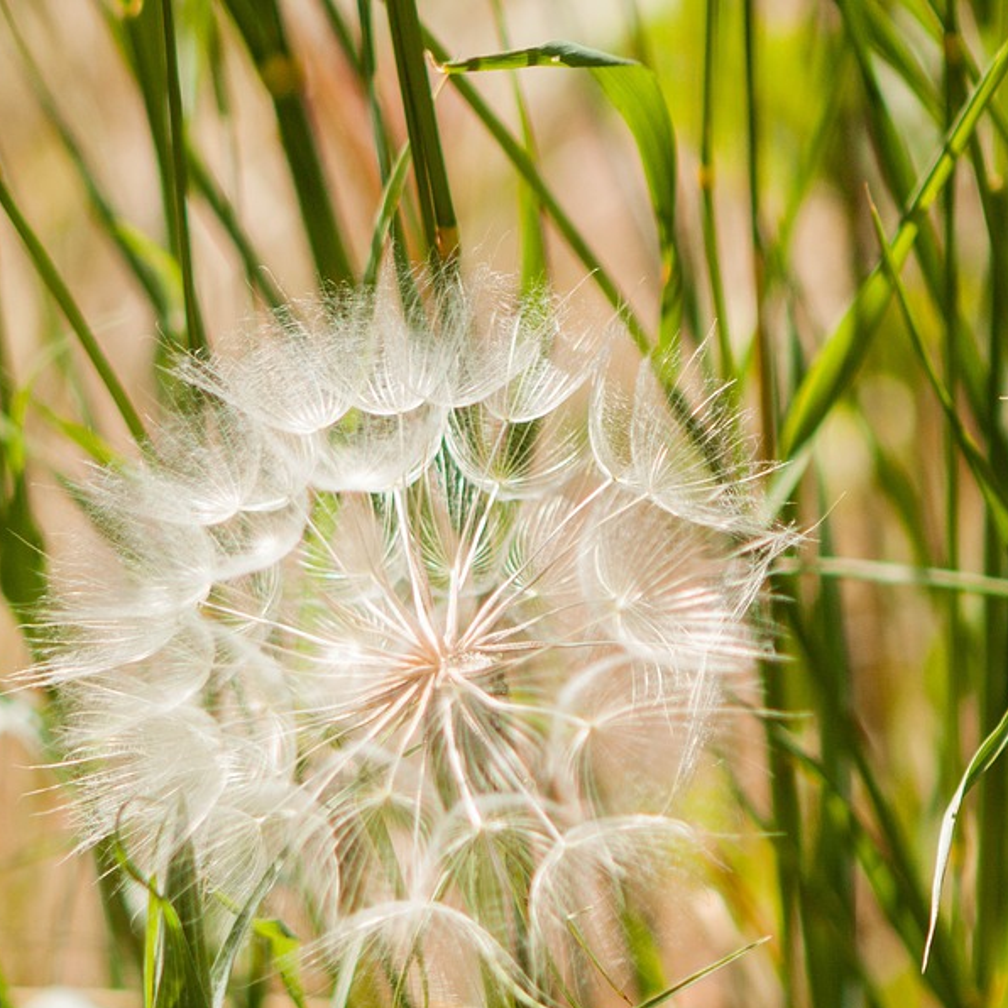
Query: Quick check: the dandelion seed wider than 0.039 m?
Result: Yes.
